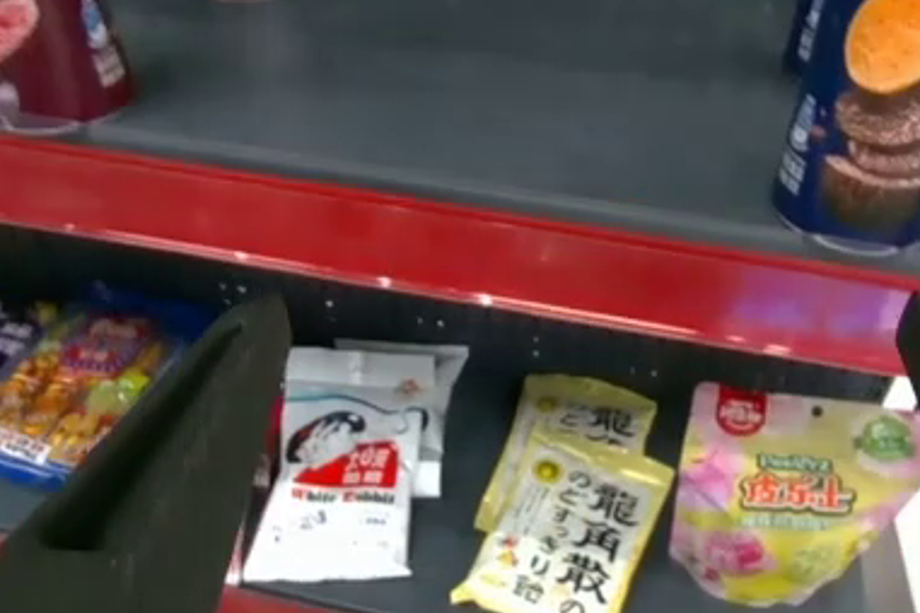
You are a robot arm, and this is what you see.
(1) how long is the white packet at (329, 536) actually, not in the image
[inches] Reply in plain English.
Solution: I'd put the white packet at (329, 536) at 8.3 inches.
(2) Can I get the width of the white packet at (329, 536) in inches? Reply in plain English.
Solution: Approximately 4.7 inches.
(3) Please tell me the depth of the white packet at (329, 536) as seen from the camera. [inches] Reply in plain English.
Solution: I'd say 26.6 inches.
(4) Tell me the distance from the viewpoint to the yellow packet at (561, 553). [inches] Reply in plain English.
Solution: Somewhere near 26.5 inches.
